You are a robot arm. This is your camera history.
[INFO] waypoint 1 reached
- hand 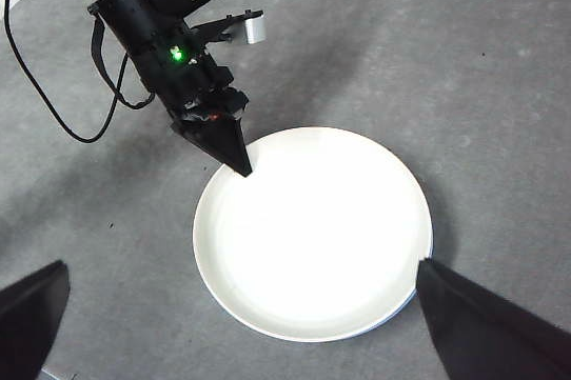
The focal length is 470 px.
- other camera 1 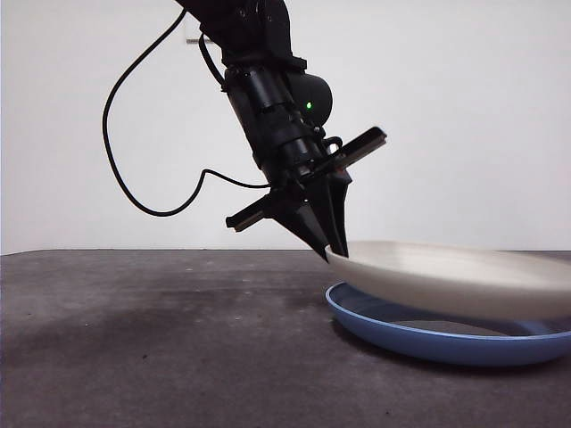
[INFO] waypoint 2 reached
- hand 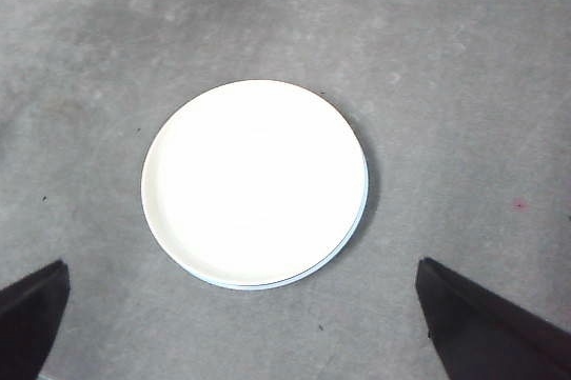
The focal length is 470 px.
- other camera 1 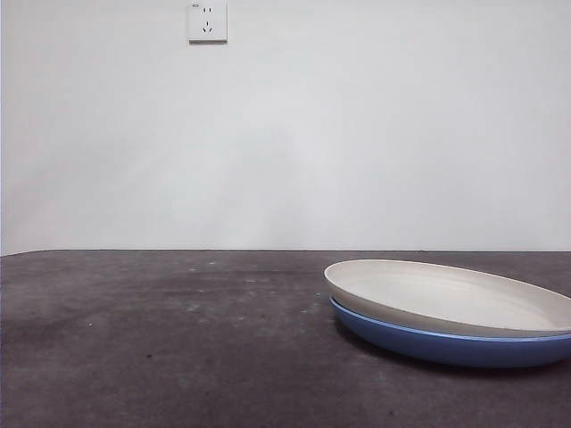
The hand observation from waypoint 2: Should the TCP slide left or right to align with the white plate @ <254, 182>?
right

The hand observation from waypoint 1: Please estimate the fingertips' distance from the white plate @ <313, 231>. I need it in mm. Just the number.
341

